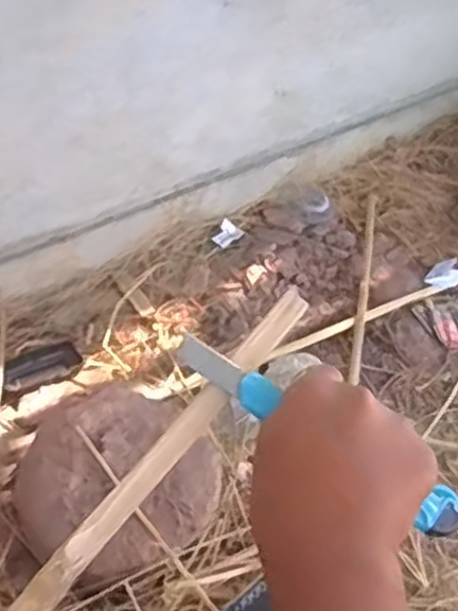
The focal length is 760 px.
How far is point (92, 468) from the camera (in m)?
0.819
